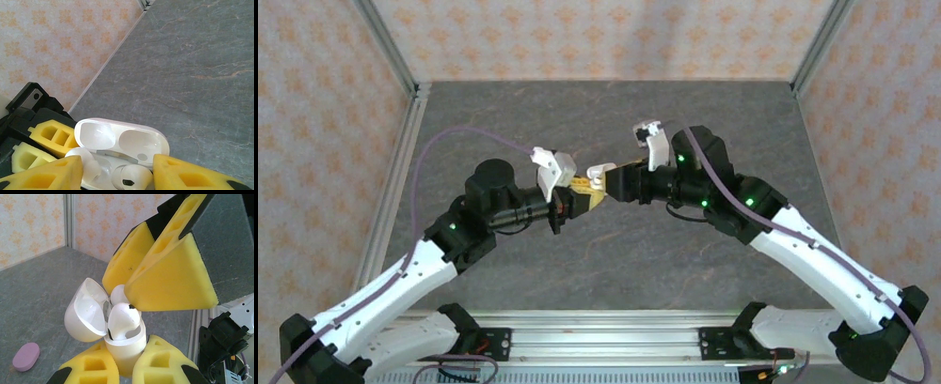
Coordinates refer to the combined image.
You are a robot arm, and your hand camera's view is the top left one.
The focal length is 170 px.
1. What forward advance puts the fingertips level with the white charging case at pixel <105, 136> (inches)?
0.6 in
